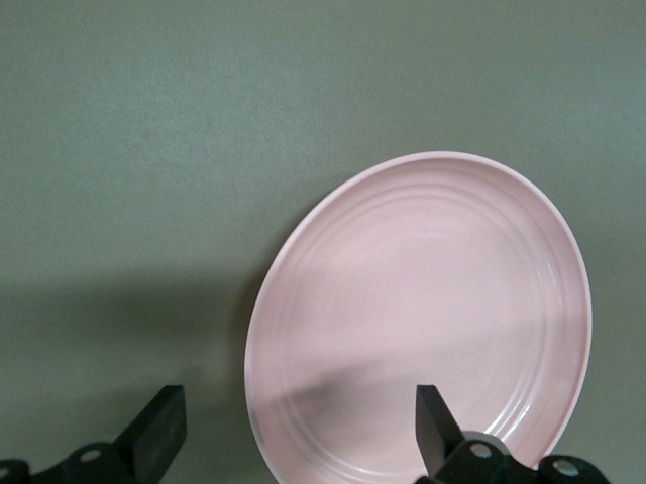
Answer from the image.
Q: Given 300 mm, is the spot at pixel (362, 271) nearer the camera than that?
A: yes
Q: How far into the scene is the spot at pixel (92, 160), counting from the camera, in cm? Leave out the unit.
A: 16.4
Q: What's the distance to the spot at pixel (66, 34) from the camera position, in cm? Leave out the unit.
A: 15.7
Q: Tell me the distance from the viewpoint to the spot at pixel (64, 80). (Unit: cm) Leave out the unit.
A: 15.8
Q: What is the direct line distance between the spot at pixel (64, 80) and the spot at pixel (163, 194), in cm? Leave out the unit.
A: 5.8
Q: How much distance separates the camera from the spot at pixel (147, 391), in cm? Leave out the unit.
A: 17.8
